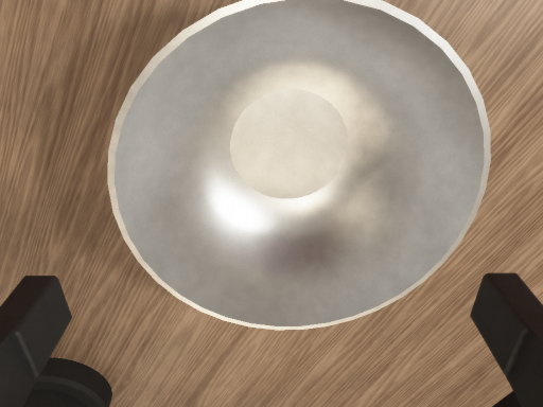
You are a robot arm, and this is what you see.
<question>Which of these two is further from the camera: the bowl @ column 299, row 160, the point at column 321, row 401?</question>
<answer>the point at column 321, row 401</answer>
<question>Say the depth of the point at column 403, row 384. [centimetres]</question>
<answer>about 37.7cm</answer>
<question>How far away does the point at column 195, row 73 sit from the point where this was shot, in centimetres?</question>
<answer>about 19.2cm</answer>
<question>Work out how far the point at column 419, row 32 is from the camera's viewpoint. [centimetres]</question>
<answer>about 15.4cm</answer>
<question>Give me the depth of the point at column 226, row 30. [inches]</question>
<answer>about 6.7in</answer>
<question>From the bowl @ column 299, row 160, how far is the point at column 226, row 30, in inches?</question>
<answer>about 3.8in</answer>
